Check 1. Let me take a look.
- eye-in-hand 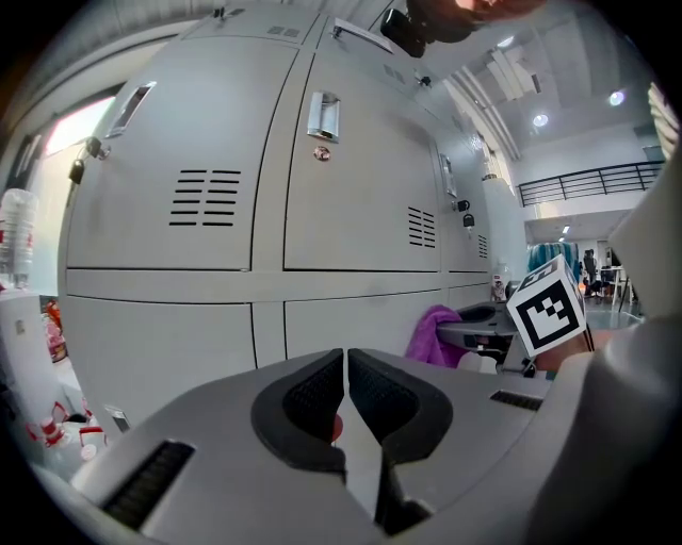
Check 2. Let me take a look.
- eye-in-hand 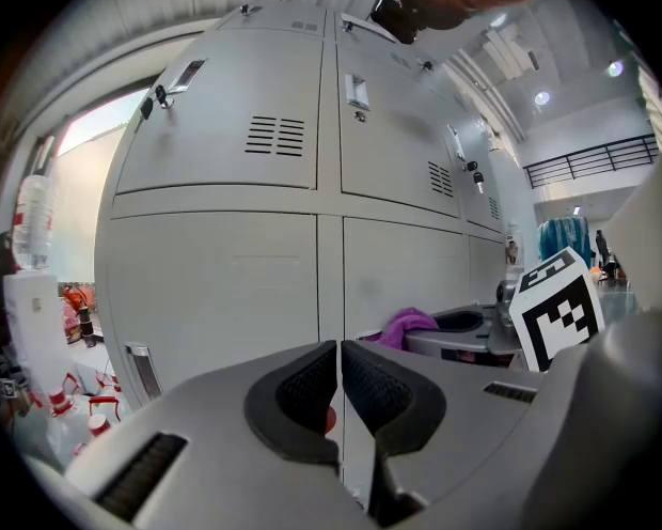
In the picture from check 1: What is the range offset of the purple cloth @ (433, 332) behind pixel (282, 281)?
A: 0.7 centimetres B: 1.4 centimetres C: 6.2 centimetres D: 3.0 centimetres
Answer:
C
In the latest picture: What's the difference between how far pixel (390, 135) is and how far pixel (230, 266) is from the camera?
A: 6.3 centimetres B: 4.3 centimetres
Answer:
A
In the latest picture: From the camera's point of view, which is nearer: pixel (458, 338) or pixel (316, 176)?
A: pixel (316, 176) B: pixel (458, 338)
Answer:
B
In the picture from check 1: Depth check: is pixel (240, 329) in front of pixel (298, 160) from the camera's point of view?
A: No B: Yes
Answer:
B
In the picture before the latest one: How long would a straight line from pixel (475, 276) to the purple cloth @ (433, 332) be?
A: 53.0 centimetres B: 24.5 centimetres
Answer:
B
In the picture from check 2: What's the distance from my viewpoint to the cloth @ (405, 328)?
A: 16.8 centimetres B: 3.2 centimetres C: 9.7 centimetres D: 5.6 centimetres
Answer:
A
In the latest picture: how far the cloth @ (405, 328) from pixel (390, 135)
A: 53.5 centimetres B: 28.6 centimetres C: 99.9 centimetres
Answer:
B
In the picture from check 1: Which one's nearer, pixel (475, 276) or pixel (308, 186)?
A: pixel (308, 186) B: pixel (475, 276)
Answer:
A
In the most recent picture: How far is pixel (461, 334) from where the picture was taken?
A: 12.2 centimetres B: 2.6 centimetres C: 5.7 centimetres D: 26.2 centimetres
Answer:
A
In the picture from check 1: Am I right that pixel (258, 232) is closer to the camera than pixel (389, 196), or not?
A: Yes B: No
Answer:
A
